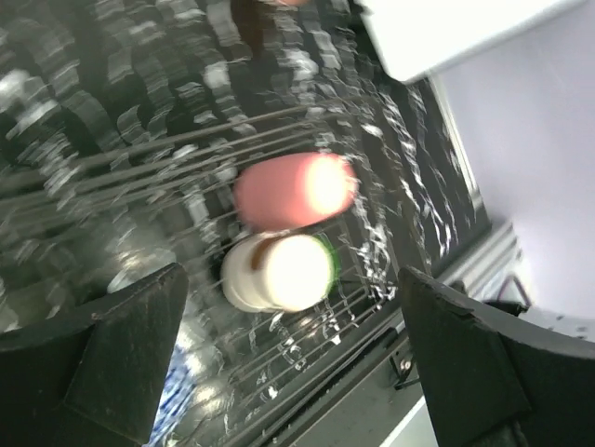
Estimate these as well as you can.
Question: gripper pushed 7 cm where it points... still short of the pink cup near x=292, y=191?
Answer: yes

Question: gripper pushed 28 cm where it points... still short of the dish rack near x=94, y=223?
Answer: no

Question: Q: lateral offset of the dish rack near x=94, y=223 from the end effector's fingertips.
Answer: Maybe 7.3 in to the left.

